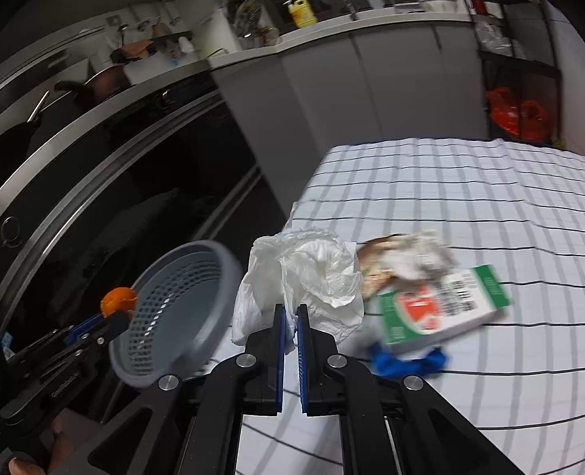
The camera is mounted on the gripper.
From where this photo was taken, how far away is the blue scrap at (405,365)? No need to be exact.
15 centimeters.
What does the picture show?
A black robotic gripper is at a crumpled white item above a grid-lined white surface with assorted small objects and a round metallic container.
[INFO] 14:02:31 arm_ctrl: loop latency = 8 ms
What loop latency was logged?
The logged loop latency was 8 ms.
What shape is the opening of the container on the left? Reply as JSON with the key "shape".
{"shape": "round"}
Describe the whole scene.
A black gripper reaches over a white surface marked with a grid of dark lines, with a crumpled white item at its fingertips. Behind it are a red, white and green box, a blue object and other small items, and a round metallic container stands to the left. Dark and grey panels and more clutter fill the background.
